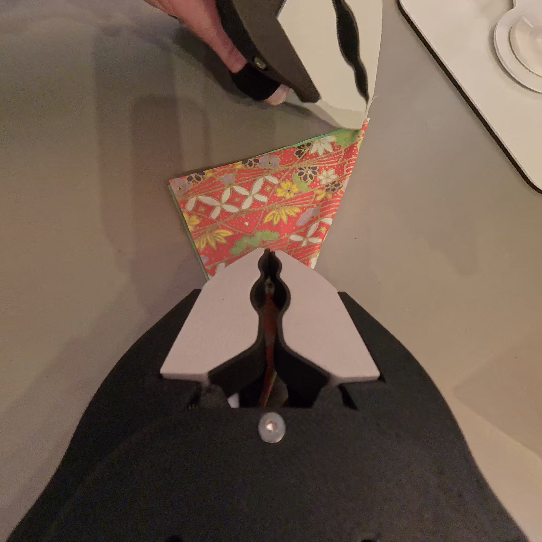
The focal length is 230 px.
Q1. Estimate the true distance between pixel (354,6) and the grey worktop at (88,205). Give it in millimetres. Roughly is fine. Don't use digits.
A1. one hundred eighty millimetres

Q2. The grey worktop at (88,205) and pixel (354,6): which of them is farther from the lens?
A2. the grey worktop at (88,205)

Q3. From the camera, how far is pixel (149,424) in millimetres? Roughly is fine. Don't use digits.
A3. fifty-two millimetres

Q4. Say how far pixel (341,473) is from pixel (194,194). Give it in millimetres. Roughly is fine. Don't use digits.
A4. one hundred forty-eight millimetres

